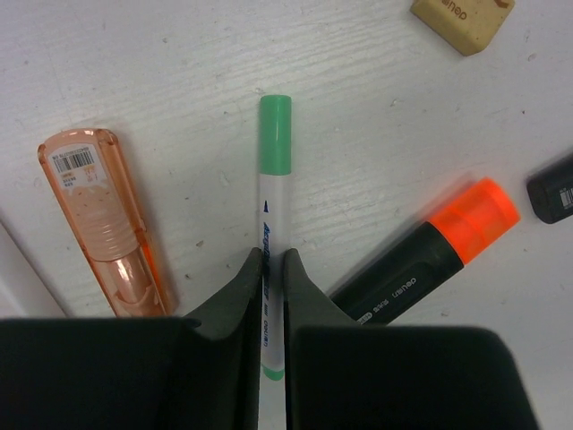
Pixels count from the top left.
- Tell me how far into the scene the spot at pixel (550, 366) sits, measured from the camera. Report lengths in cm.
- Depth: 18.7 cm.
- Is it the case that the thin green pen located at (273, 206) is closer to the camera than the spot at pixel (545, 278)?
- Yes.
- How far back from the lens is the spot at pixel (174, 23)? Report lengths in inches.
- 5.1 in, roughly.
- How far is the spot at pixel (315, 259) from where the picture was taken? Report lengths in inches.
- About 6.1 in from the camera.
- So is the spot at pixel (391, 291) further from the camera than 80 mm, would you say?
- Yes.
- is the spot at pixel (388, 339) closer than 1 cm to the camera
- No.
